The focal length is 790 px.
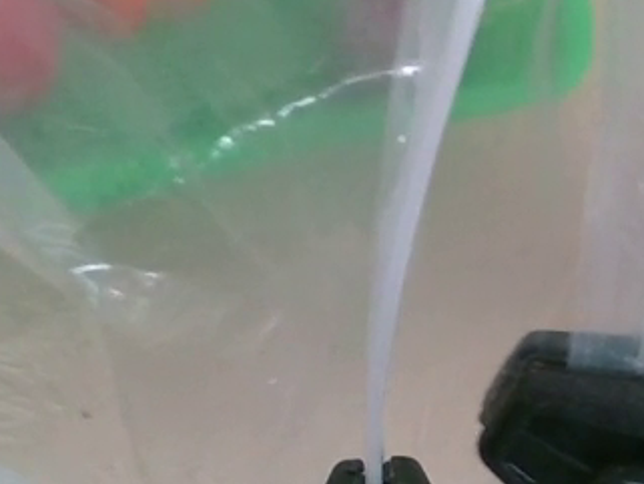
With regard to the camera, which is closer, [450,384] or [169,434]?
[169,434]

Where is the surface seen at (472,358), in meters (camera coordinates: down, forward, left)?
(0.065, 0.439, -0.085)

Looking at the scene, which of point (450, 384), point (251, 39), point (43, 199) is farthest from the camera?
point (450, 384)

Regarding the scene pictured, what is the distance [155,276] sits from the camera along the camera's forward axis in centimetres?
34.8

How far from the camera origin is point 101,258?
341mm

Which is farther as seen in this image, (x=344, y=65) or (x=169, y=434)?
(x=344, y=65)

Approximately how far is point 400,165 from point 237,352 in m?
0.13

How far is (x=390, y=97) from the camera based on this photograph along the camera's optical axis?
1.325 ft

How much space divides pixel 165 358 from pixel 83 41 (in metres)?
0.14

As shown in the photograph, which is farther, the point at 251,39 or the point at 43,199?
the point at 251,39

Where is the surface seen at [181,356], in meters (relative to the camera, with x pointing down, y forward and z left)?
(0.050, 0.346, 0.061)

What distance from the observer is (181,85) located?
36.3cm

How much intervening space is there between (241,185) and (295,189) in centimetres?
2.7

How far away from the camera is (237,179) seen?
0.37 meters

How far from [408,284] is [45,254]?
19.1cm

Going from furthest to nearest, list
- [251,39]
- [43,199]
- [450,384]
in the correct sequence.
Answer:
1. [450,384]
2. [251,39]
3. [43,199]

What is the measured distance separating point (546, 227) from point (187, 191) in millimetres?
249

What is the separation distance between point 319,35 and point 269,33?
0.087ft

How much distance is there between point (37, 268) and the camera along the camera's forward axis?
12.97 inches

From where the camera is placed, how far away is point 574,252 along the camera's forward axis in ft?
1.65

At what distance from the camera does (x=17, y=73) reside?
335 mm

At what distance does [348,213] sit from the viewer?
386 mm

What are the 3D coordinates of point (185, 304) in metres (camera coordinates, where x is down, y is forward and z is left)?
(0.027, 0.351, 0.060)
